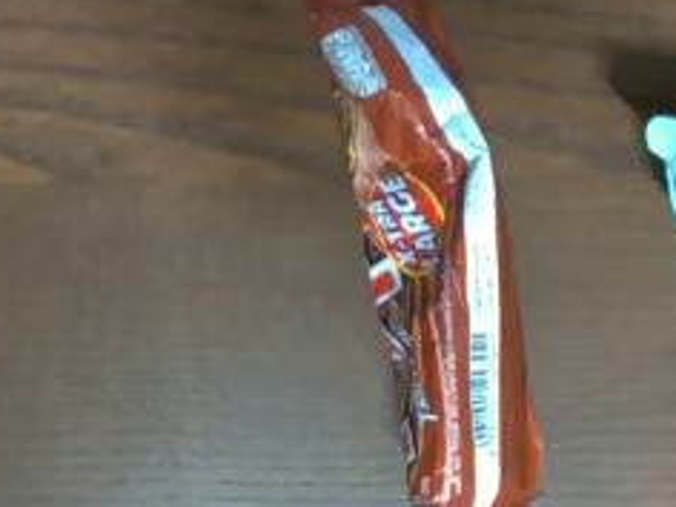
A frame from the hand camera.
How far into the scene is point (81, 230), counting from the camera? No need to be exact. 0.28 m
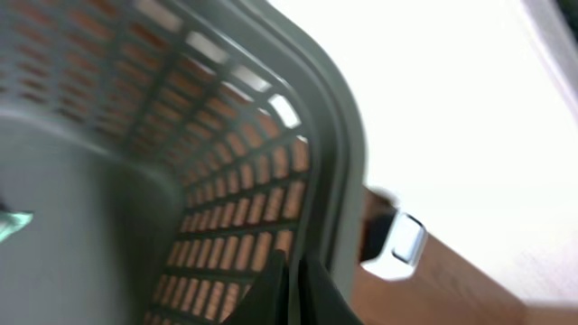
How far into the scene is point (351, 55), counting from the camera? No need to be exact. 0.37 m
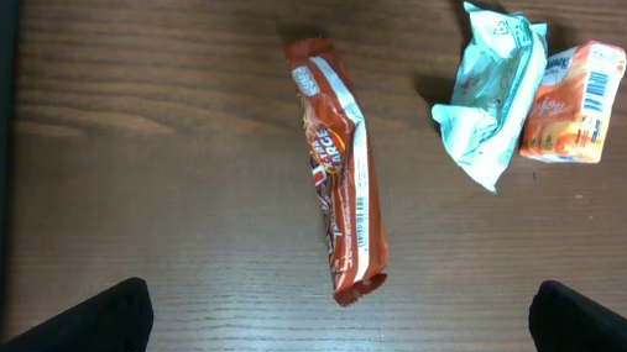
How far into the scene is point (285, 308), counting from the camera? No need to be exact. 0.28 m
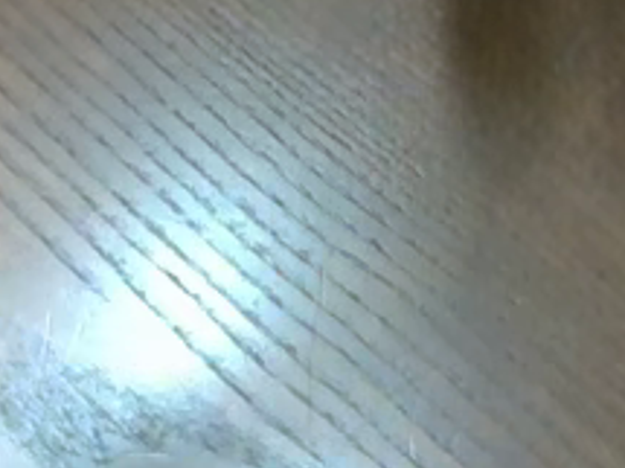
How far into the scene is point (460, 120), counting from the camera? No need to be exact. 0.22 m
